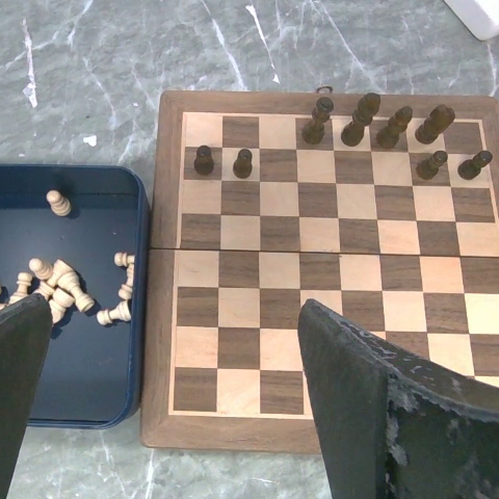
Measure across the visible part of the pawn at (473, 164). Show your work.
True size ≈ 2.7 cm
Endpoints: (461, 177), (487, 151)
Apparent size = sqrt((487 - 461)^2 + (177 - 151)^2) = 37 px
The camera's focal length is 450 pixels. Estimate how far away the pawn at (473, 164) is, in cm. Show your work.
Distance from the camera = focal length * true size / apparent size = 450 * 2.7 / 37 = 32.8 cm
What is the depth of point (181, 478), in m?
0.328
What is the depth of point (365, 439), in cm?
9.2
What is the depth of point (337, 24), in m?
0.434
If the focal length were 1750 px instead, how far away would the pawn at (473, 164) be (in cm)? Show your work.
Distance from the camera = focal length * true size / apparent size = 1750 * 2.7 / 37 = 127.7 cm
